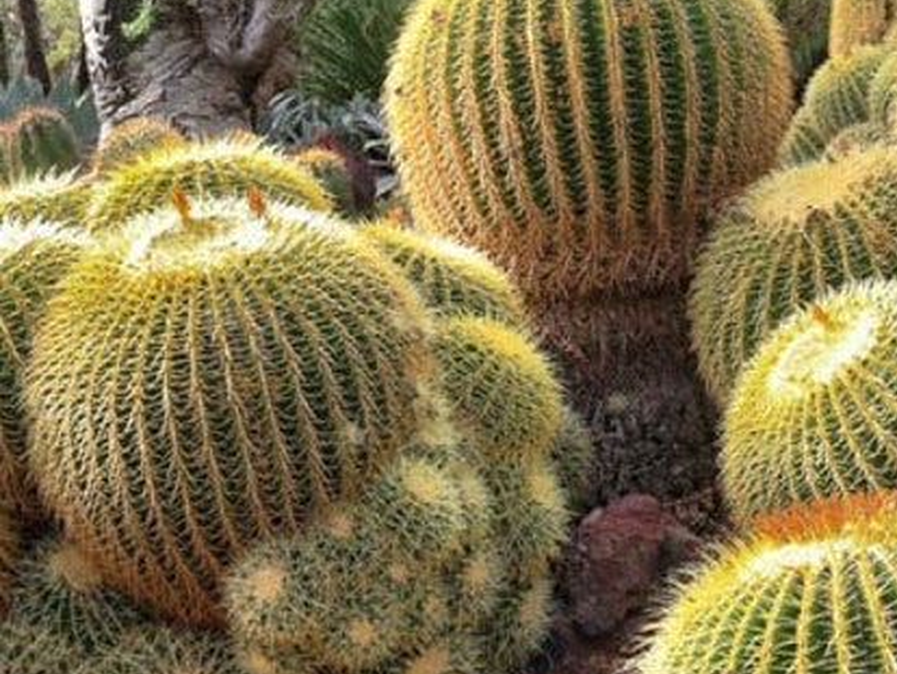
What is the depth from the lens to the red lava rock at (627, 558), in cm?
377.9
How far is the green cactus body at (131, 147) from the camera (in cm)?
485.9
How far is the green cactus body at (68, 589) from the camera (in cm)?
327.1
